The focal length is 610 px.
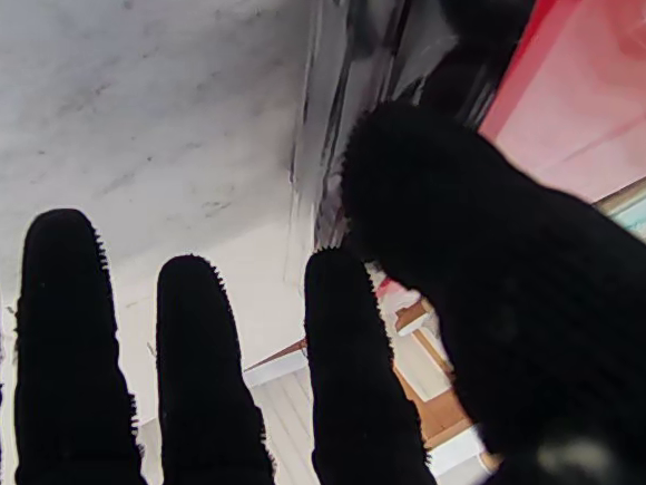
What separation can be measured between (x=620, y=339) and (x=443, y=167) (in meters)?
0.027

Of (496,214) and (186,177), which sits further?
(186,177)

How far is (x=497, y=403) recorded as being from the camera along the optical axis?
65 millimetres

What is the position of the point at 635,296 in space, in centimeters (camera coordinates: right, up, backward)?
(3.0, -0.5, -6.2)

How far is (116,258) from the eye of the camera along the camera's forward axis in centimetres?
18.4

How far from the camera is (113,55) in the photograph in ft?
0.380

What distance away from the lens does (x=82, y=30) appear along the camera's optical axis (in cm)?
10.7

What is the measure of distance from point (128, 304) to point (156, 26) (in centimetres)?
12.6

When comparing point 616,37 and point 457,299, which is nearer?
point 457,299

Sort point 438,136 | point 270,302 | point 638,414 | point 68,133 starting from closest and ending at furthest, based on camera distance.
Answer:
point 638,414
point 438,136
point 68,133
point 270,302

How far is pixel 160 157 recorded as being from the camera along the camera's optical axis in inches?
6.04

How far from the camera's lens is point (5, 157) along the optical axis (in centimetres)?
12.2

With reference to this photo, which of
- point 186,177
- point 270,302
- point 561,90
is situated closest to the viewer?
point 561,90

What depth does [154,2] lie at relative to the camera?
111 millimetres

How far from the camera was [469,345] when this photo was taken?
0.069m

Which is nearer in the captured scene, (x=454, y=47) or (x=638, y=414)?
(x=638, y=414)

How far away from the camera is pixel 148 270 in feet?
0.660

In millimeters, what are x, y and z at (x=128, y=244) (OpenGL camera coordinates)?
(-59, -1, -180)

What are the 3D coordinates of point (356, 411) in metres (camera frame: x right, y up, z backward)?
(0.006, -0.032, -0.119)

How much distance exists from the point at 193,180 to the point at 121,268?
0.141 ft

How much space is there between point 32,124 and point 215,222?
8.6 centimetres

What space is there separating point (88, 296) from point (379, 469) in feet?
0.199

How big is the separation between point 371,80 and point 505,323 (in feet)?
0.199
